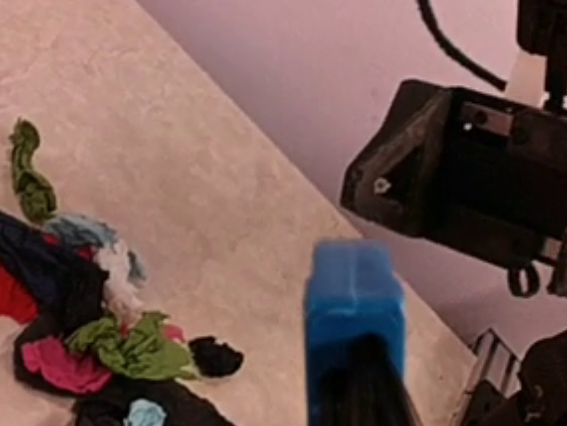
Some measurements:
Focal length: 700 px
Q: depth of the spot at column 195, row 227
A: 574 millimetres
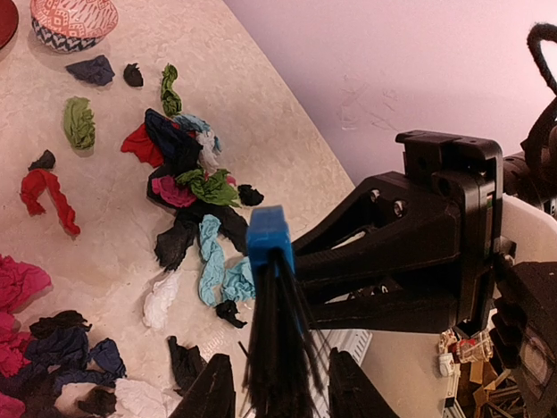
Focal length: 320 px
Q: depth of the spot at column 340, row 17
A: 610 millimetres
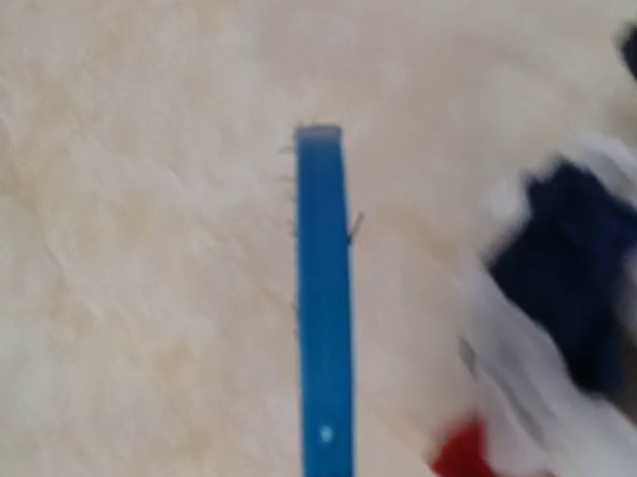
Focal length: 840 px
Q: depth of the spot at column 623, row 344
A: 218 millimetres
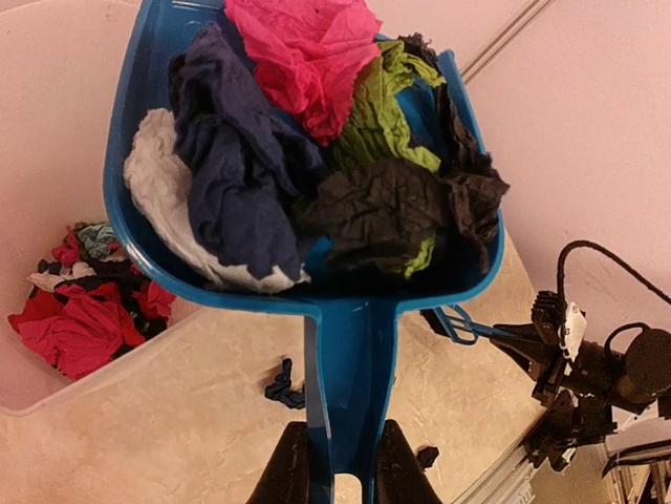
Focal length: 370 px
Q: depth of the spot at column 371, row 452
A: 79 millimetres
